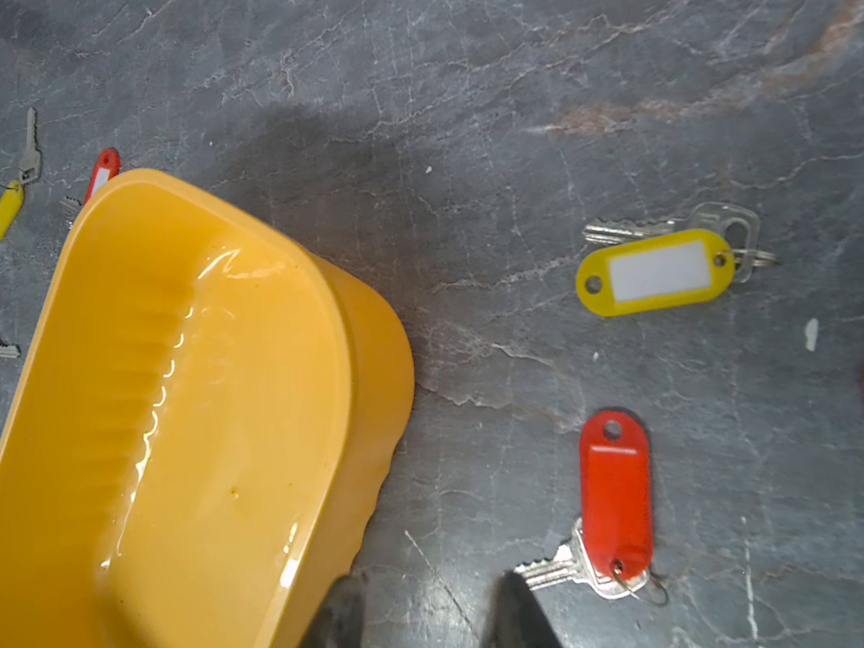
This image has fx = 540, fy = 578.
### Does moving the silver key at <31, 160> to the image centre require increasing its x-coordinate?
Yes

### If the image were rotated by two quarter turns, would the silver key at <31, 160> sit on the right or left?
Right

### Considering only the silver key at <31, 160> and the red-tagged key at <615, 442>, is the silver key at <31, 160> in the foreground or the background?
The background

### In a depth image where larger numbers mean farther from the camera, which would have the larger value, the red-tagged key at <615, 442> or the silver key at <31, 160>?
The silver key

